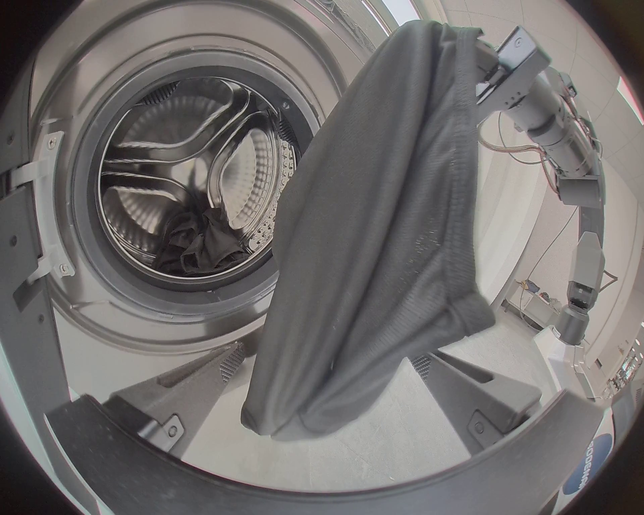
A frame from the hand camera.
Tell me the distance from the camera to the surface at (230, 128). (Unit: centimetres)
Around 34.0 cm
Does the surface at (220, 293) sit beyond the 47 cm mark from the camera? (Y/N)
N
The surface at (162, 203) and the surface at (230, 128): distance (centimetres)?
Around 24.1 cm
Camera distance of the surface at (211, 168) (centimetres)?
Around 34.4 cm
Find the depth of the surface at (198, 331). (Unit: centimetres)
Around 21.5 cm
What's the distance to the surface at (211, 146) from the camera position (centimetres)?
Around 32.4 cm
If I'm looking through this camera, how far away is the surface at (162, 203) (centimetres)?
Around 29.9 cm
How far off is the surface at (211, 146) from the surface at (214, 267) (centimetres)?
Around 28.9 cm
